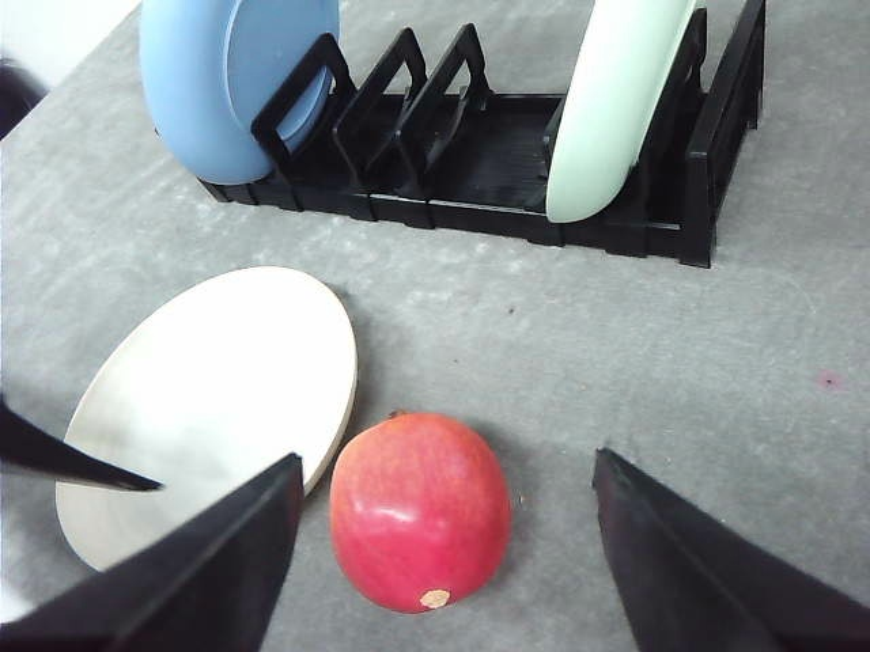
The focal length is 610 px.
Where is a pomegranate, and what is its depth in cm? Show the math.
Location: (419, 510)
Opposite edges: (420, 413), (420, 611)
Size in pixels = 611 - 413 = 198 px
Physical size ≈ 7.6 cm
Depth = focal length × physical size / size in pixels = 610 × 7.6 / 198 = 23.4 cm
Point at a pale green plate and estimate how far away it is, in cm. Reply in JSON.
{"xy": [619, 95], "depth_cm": 23.0}
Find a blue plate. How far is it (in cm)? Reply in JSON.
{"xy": [233, 82], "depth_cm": 38.4}
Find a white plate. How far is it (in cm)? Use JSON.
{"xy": [219, 382], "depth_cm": 40.3}
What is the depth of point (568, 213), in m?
0.29
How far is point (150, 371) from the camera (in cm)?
42.6
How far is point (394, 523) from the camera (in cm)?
22.9
